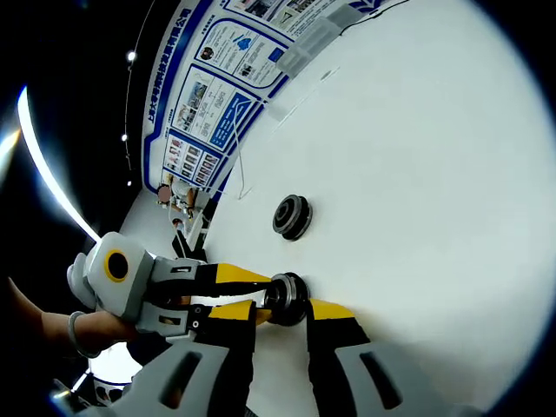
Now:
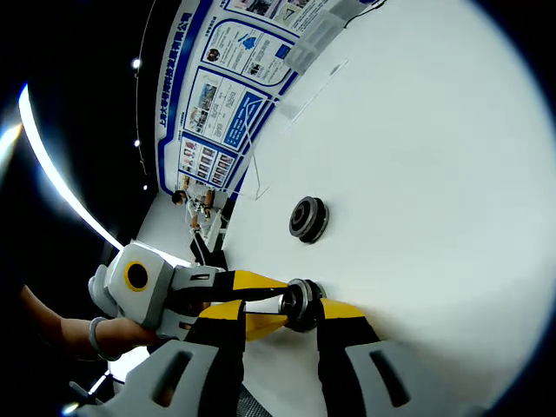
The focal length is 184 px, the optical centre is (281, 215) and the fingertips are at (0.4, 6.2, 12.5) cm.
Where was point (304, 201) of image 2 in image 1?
[288, 199]
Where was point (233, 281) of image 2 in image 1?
[215, 275]
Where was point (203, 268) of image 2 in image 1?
[184, 261]
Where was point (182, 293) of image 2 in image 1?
[163, 285]
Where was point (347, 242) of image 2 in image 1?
[330, 239]
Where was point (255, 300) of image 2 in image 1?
[239, 294]
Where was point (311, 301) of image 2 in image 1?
[295, 297]
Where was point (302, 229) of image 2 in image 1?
[286, 226]
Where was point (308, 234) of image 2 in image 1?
[291, 231]
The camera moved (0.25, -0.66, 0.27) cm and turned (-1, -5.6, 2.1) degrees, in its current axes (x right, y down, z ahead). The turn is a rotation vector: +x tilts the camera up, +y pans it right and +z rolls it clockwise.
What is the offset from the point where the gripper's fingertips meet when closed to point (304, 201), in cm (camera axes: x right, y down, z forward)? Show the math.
Same point in image 1: (288, 199)
Lens distortion: small
Without the rotation = (288, 199) rotated by (1, 5.6, -2.1) degrees = (305, 195)
Disparity in y = 195 - 201 = -6 px, too small to triangulate
Depth ≈ 18.0 cm
Right of the camera = (x - centre x) × depth / focal length = (304 - 281) × 18.0 / 184 = 2.2 cm
Down from the camera = (y - centre y) × depth / focal length = (201 - 215) × 18.0 / 184 = -1.4 cm
Offset = (right, down, depth) - fingertips = (2.2, -1.4, 18.0) - (0.4, 6.2, 12.5) = (1.8, -7.6, 5.5) cm
Between the fingers? no
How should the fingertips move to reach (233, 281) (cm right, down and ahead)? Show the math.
Same point in image 1: (215, 275)
Lens distortion: small
Without the rotation = (215, 275) rotated by (1, 5.6, -2.1) degrees = (237, 272)
Disparity in y = 272 - 281 = -9 px, too small to triangulate
Depth ≈ 14.6 cm
Right of the camera ≈ -4.1 cm
Down from the camera ≈ 5.7 cm
Offset = (right, down, depth) - fingertips = (-4.1, 5.7, 14.6) - (0.4, 6.2, 12.5) = (-4.5, -0.5, 2.1) cm
Between the fingers? no
